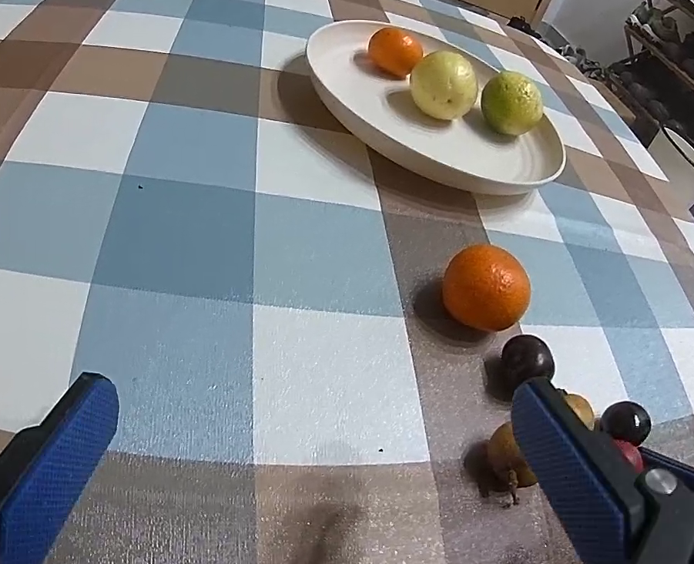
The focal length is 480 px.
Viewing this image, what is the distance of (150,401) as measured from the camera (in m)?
0.149

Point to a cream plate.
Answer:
(521, 175)

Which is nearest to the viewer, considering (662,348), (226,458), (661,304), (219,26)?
(226,458)

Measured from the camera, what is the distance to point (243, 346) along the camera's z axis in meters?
0.175

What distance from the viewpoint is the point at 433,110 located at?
0.299m

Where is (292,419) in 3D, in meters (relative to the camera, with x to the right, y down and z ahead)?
(-0.019, 0.049, 0.164)

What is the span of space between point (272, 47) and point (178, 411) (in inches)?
11.05

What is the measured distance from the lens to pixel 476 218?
269 millimetres

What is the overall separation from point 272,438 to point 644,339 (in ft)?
0.774

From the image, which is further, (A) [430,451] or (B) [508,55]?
(B) [508,55]

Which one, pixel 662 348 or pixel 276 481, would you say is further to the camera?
pixel 662 348

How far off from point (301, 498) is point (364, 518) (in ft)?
0.075

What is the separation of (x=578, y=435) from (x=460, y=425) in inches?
3.91

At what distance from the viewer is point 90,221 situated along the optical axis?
0.183m

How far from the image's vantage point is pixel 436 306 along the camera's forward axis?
8.57 inches

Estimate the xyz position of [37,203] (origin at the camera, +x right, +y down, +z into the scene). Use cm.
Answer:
(-13.8, -3.3, 17.8)

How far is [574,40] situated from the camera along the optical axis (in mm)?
2113

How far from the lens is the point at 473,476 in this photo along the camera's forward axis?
0.559 feet
